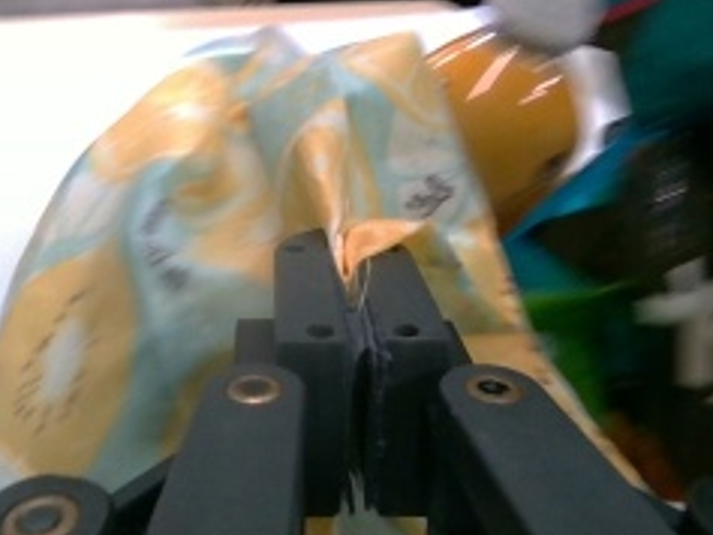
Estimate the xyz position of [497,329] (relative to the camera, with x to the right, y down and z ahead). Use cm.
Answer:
(2.2, 1.0, 10.9)

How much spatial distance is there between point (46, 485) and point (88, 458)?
55mm

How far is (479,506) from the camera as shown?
0.211ft

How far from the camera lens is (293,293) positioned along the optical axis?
0.288ft

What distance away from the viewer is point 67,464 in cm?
10.9

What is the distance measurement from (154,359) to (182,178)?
0.04m

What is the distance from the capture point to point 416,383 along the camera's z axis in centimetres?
8.1

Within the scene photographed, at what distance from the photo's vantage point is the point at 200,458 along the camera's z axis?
2.38 inches

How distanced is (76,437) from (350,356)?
0.06 metres

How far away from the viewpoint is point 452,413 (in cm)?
7.0

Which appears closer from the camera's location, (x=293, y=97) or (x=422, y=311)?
(x=422, y=311)

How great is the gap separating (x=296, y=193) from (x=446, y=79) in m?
0.09

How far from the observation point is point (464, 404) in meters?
0.07

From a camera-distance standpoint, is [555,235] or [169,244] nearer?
[169,244]

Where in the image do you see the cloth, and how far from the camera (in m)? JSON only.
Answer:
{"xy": [133, 290], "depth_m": 0.114}

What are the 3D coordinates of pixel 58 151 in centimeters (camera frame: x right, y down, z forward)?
(-15.9, -6.2, 33.0)

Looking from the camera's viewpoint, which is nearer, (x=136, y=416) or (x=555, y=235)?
(x=136, y=416)

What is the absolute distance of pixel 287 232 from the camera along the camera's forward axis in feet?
0.39
